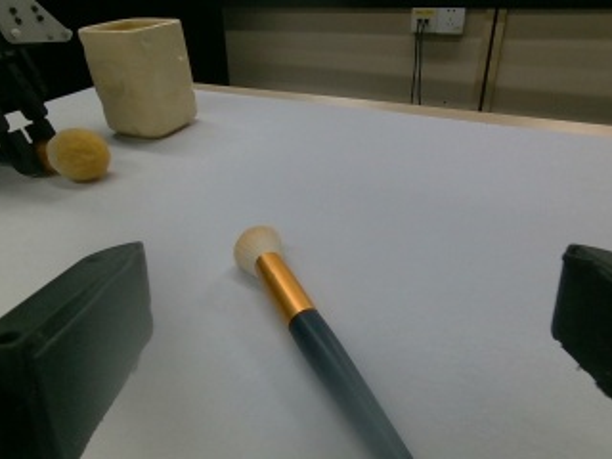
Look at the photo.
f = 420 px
Say the depth of the cream square cup at (142, 75). A rough figure will do.
41 cm
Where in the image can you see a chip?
I don't see a chip.
